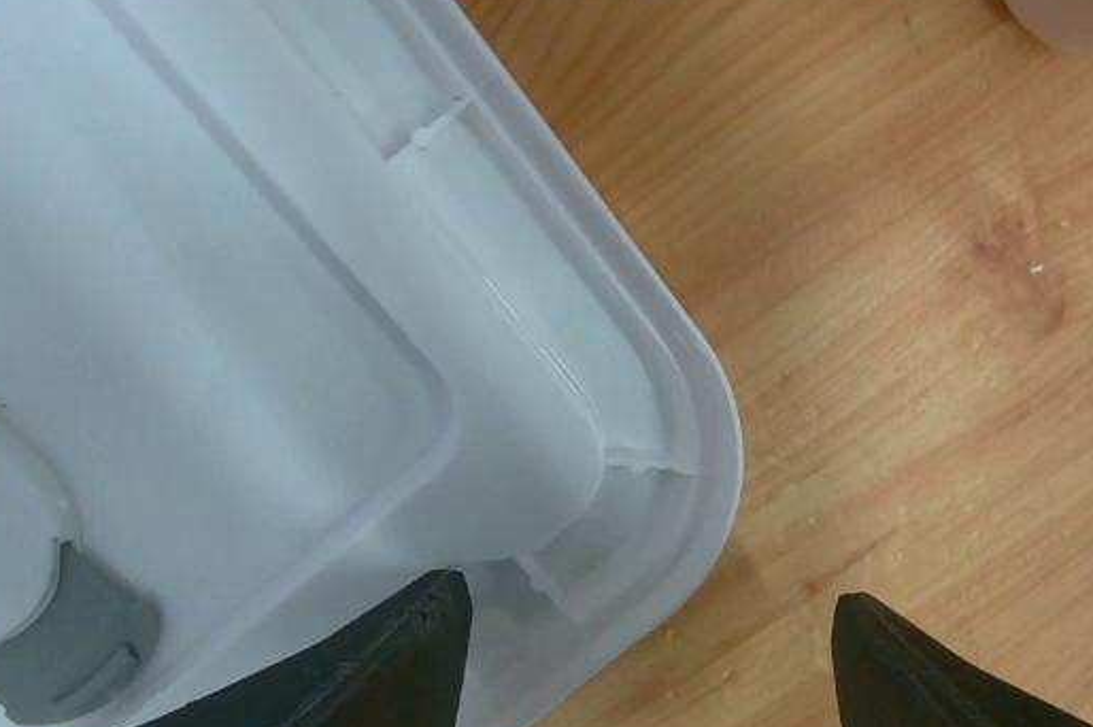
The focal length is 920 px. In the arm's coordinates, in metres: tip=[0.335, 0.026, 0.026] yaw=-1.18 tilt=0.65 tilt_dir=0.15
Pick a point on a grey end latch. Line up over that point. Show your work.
Grey end latch: pixel (62, 666)
Going straight down, the gripper lands at: (634, 575)
Error right in the picture ≈ -0.096 m
Error up in the picture ≈ -0.011 m
Picture right, in the arm's axes = (cos(yaw), sin(yaw)) = (cos(-1.18), sin(-1.18)) = (0.381, -0.925)
Picture up, in the arm's axes = (-sin(yaw), cos(yaw)) = (0.925, 0.381)
Move = error right * picture right + error up * picture up = -0.096 * (0.381, -0.925) + (-0.011) * (0.925, 0.381) = (-0.047, 0.085) m
Goal = tip + move = (0.335, 0.026) + (-0.047, 0.085) = (0.288, 0.111) m
Distance to move = sqrt((-0.047)^2 + 0.085^2) = 0.097 m
Lined up before the move (within 0.02 m)? 0.097 >= 0.02, so no
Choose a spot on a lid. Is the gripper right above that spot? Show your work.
Lid: pixel (220, 343)
Going straight down, the gripper lands at: (634, 575)
Error right in the picture ≈ -0.065 m
Error up in the picture ≈ 0.042 m
Picture right, in the arm's axes = (cos(yaw), sin(yaw)) = (cos(-1.18), sin(-1.18)) = (0.381, -0.925)
Picture up, in the arm's axes = (-sin(yaw), cos(yaw)) = (0.925, 0.381)
Move = error right * picture right + error up * picture up = -0.065 * (0.381, -0.925) + 0.042 * (0.925, 0.381) = (0.014, 0.076) m
Goal = tip + move = (0.335, 0.026) + (0.014, 0.076) = (0.349, 0.102) m
Distance to move = sqrt(0.014^2 + 0.076^2) = 0.077 m
Lined up (within 0.02 m)? 0.077 >= 0.02, so no
